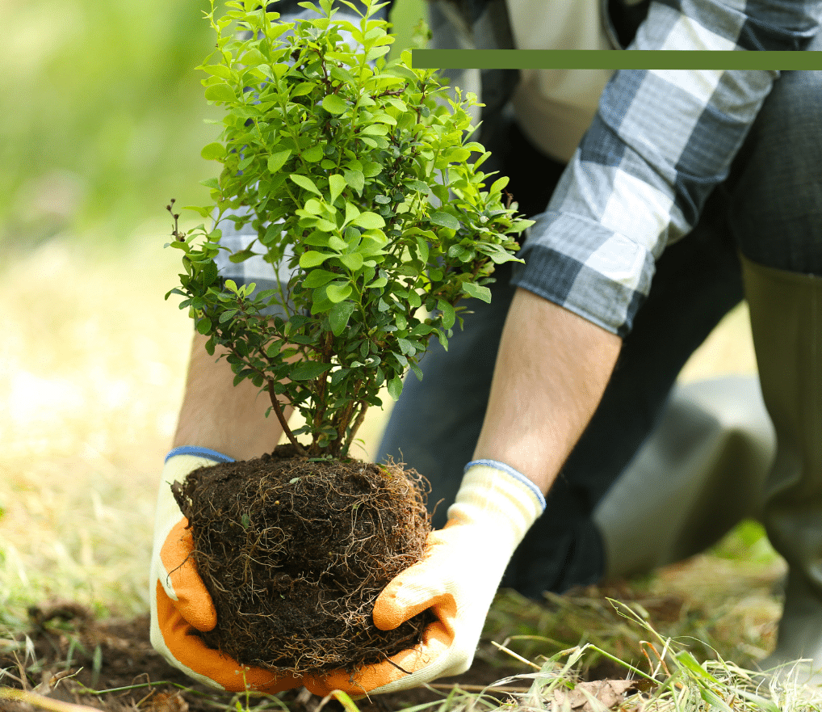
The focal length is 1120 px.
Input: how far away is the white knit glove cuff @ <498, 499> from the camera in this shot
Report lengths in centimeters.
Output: 92.8
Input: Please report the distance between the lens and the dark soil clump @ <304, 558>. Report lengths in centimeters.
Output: 84.1
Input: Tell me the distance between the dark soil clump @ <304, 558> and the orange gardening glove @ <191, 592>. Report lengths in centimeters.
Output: 9.5
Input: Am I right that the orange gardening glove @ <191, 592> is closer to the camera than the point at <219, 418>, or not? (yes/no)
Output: Yes
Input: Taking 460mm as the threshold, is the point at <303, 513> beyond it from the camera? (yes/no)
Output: Yes
